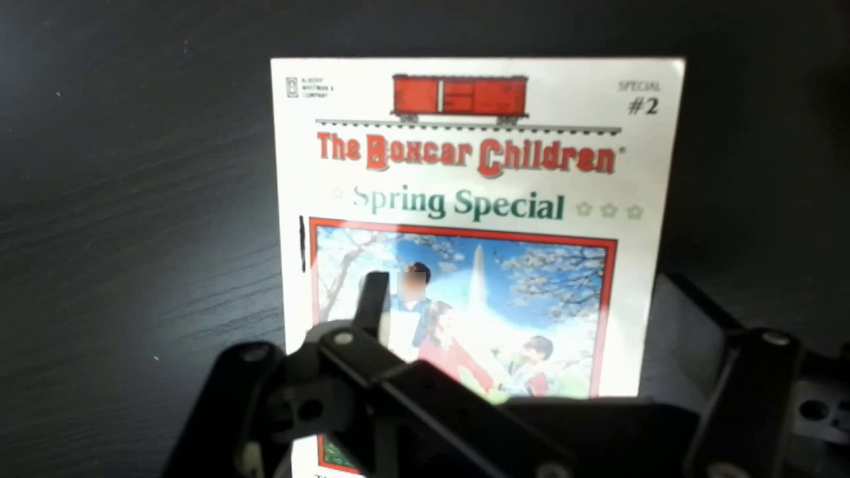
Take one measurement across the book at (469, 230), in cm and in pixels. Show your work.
True size ≈ 14.1 cm
Edge pixels: (280, 230), (660, 230)
Size in the image = 660 - 280 = 380 px
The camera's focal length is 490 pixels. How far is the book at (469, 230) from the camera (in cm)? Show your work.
Distance = focal length · true size / size in the image = 490 · 14.1 / 380 = 18.2 cm
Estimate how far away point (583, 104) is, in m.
0.16
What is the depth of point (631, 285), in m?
0.17
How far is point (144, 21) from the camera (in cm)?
18.8
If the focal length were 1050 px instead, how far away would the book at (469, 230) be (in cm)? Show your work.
Distance = focal length · true size / size in the image = 1050 · 14.1 / 380 = 39.0 cm
